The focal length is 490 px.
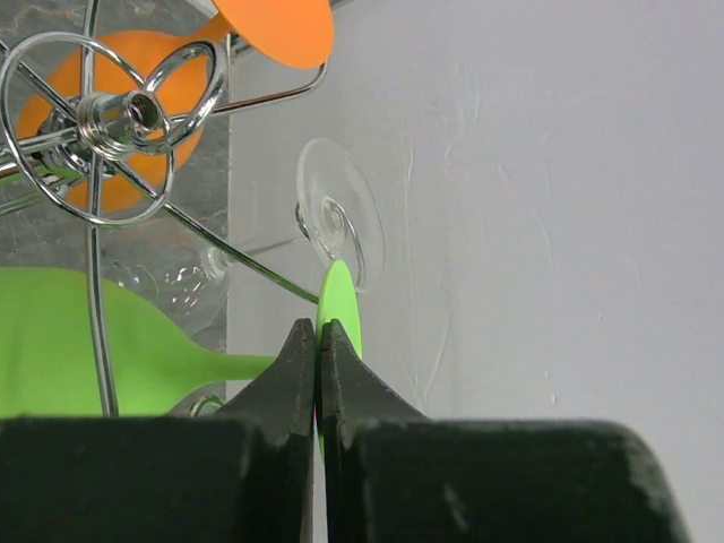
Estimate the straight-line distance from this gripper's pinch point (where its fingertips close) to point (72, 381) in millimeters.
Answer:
83

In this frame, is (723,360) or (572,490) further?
(723,360)

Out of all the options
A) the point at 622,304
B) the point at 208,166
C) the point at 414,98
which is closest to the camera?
the point at 622,304

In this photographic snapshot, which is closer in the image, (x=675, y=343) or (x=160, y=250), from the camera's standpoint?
(x=675, y=343)

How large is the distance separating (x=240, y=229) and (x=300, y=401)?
58.9cm

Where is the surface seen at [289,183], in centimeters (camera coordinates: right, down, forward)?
(-9.8, -11.6, 64.5)

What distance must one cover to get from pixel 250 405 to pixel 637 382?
0.423 meters

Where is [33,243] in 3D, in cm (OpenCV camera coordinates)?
(-29.1, -2.5, 41.0)

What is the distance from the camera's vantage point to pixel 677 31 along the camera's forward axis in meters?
0.451

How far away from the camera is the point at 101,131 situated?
13.7 centimetres

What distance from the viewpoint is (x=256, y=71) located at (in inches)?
27.94

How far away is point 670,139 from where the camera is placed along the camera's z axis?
1.440ft

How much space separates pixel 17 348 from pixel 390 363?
0.412 metres

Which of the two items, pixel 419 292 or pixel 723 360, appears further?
pixel 419 292

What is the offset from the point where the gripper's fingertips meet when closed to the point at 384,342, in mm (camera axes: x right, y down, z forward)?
(36, 60, 391)

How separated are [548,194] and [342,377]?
1.433 feet

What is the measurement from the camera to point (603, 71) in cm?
47.6

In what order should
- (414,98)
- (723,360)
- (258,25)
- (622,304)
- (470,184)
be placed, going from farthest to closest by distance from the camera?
(414,98), (470,184), (622,304), (723,360), (258,25)

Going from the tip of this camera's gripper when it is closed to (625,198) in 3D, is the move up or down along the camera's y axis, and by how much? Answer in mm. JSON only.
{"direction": "up", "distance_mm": 82}

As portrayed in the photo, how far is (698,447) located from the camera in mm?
393

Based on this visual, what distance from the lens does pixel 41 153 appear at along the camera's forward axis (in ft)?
0.469

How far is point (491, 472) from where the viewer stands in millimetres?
33

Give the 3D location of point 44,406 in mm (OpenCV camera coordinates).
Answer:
(-103, 44, 150)

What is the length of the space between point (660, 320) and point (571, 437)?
1.475ft

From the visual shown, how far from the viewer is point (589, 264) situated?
453 mm

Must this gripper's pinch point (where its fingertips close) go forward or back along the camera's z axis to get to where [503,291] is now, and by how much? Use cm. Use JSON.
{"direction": "forward", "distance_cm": 33.8}

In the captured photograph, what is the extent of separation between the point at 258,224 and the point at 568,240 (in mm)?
384
